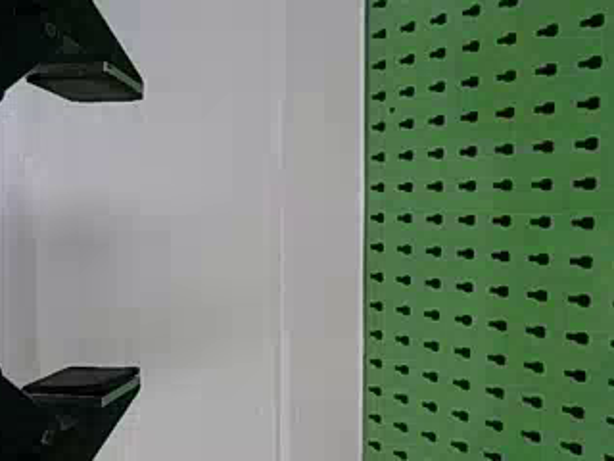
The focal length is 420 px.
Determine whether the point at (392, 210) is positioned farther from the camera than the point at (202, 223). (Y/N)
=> Y
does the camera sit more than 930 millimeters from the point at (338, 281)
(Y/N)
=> N
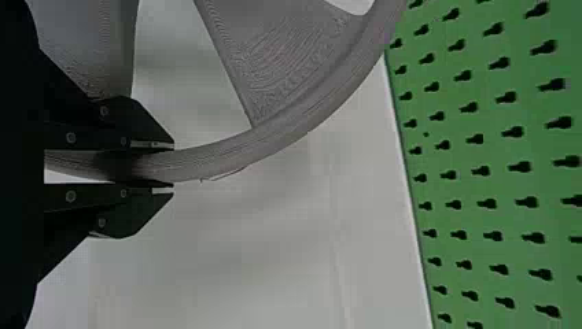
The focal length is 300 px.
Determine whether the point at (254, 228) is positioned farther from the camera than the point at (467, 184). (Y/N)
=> N
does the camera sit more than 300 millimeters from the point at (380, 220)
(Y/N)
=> Y
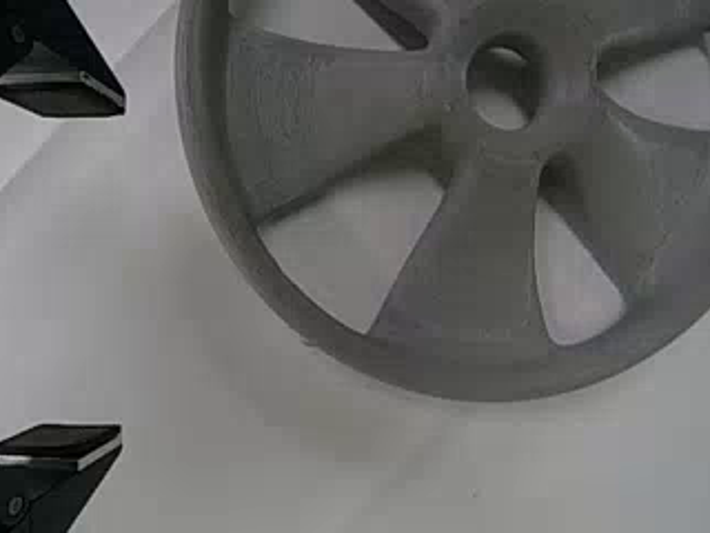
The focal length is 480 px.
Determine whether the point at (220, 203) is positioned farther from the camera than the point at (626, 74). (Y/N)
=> N
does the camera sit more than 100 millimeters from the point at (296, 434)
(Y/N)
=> Y
